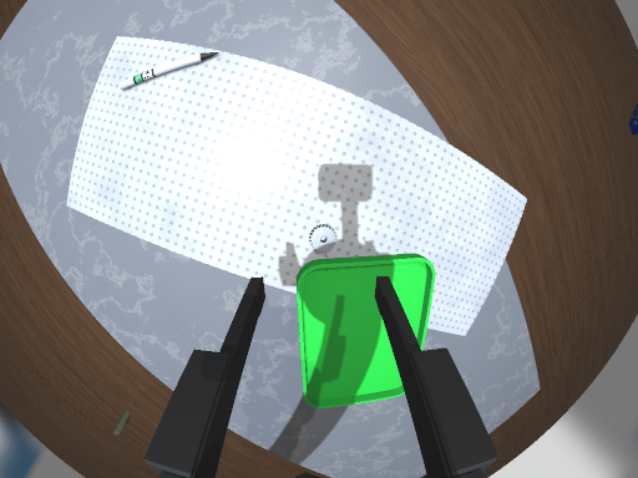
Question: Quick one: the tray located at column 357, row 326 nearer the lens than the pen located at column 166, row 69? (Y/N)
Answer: N

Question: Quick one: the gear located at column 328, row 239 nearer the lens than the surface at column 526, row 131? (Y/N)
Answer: Y

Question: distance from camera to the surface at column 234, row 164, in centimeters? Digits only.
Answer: 25.3

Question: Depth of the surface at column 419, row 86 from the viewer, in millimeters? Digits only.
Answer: 896

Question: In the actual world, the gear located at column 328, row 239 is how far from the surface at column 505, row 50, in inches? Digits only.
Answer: 57.3

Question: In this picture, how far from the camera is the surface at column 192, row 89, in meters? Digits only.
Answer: 0.227

